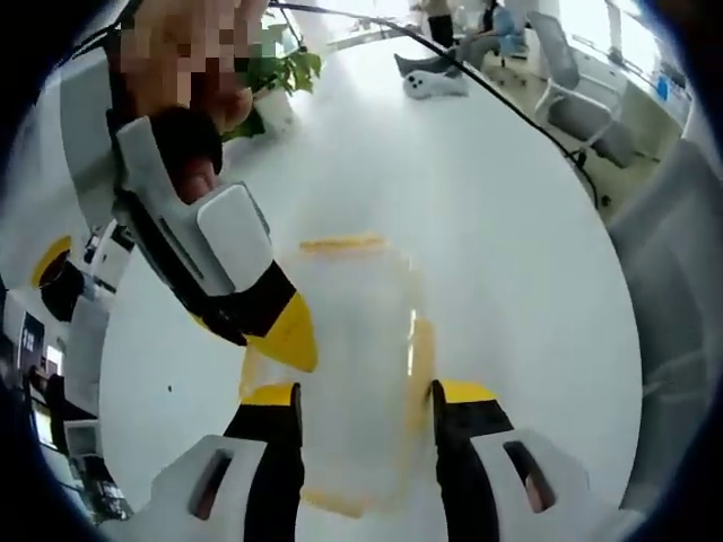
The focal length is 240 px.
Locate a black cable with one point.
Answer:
[531, 124]

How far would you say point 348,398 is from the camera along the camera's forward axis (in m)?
0.182

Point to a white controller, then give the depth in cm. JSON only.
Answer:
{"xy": [435, 82], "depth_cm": 35.6}

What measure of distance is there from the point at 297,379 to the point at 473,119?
1.465 ft

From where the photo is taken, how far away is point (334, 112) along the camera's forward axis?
0.444 metres

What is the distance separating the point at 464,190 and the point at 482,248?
81 mm

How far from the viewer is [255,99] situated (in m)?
0.363

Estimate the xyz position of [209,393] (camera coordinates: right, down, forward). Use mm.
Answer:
(-191, 147, 216)

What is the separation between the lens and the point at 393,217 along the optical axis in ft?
0.842

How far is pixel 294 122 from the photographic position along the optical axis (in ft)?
1.508

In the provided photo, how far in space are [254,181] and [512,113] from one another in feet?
1.622

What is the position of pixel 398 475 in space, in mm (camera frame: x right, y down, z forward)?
(25, 163, 139)

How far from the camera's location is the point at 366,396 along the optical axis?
0.179 metres

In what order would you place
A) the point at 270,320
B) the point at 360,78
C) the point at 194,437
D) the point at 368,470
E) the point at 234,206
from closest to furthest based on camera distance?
the point at 234,206 → the point at 270,320 → the point at 368,470 → the point at 194,437 → the point at 360,78

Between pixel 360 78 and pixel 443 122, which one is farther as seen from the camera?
pixel 360 78

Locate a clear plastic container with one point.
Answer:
[350,361]

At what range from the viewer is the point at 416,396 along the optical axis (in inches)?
6.66

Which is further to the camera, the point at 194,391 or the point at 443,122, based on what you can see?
the point at 443,122

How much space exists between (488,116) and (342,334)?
16.10 inches

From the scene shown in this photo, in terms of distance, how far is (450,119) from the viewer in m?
0.326

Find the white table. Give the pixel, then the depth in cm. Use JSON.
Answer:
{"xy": [486, 226], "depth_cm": 22.1}

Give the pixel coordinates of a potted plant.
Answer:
[277, 70]
